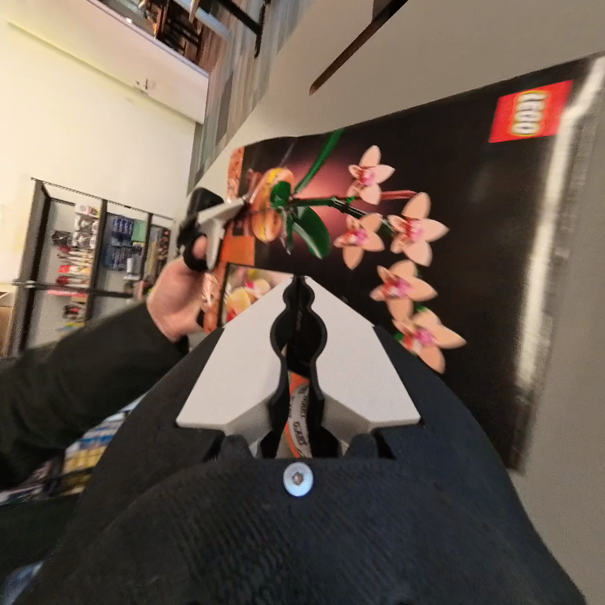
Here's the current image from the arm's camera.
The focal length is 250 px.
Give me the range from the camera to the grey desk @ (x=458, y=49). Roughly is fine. 22 cm
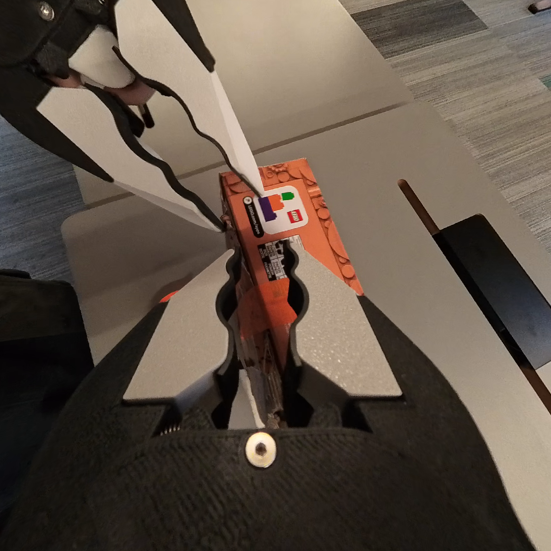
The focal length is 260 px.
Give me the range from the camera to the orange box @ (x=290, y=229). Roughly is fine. 16 cm
